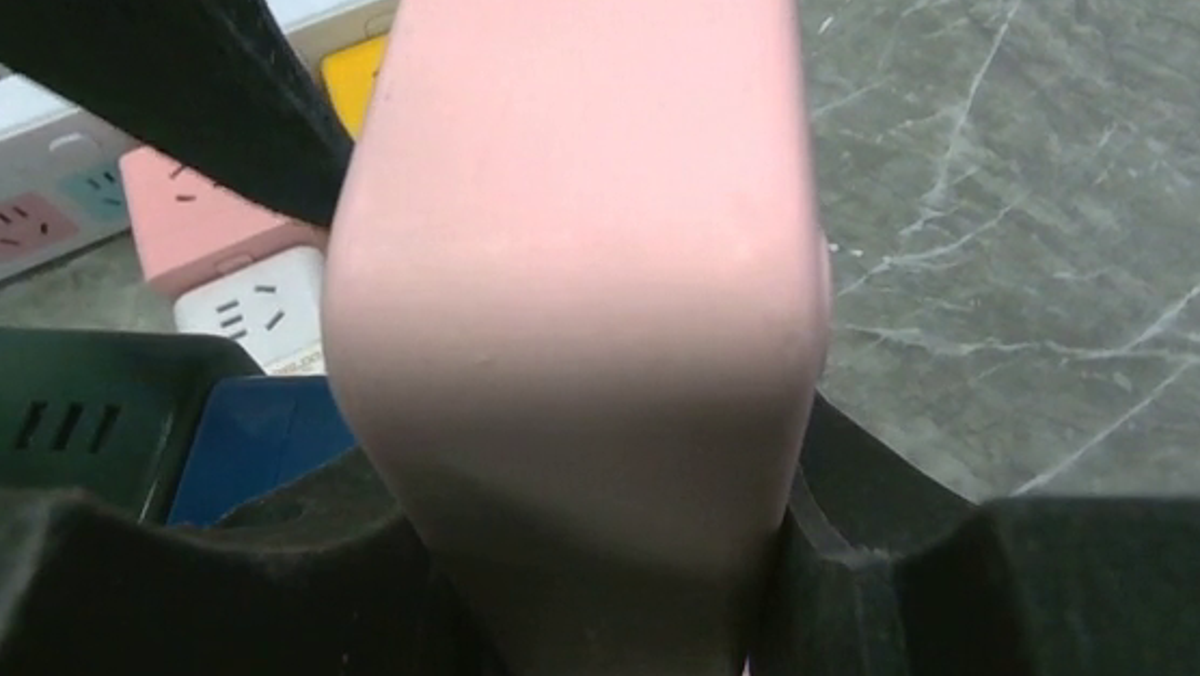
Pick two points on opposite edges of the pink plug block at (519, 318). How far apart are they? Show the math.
Real size ≈ 2.9 cm
Endpoints: (324, 310), (826, 331)
Size in pixels = √((826 − 324)² + (331 − 310)²) = 502 px
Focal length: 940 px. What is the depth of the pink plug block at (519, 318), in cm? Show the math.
Depth = focal length × real size / size in pixels = 940 × 2.9 / 502 = 5.4 cm
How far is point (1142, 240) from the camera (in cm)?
41.6
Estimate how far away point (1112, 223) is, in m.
0.419
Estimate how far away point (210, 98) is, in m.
0.124
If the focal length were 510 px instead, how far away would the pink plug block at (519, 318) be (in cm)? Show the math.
Depth = focal length × real size / size in pixels = 510 × 2.9 / 502 = 2.9 cm
